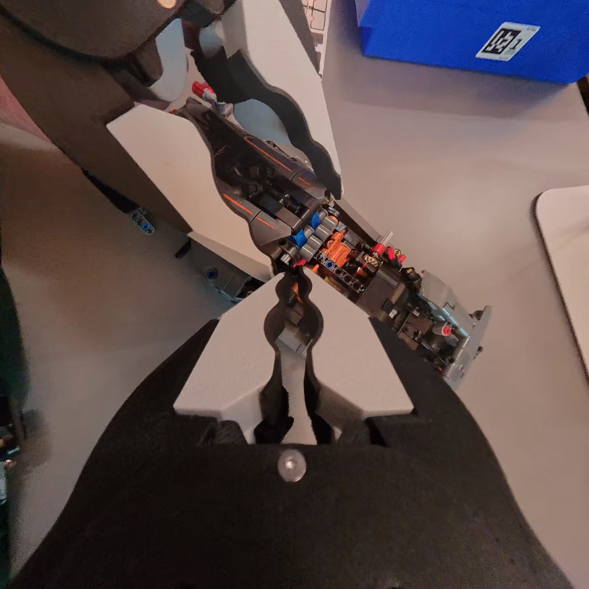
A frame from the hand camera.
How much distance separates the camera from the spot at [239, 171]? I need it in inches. About 5.7 inches
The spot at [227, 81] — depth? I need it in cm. About 11.7 centimetres
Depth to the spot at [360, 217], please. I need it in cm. About 19.6 centimetres
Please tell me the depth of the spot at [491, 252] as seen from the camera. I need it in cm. About 23.8 centimetres
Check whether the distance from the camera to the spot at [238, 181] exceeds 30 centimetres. No
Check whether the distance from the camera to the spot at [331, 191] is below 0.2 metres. Yes
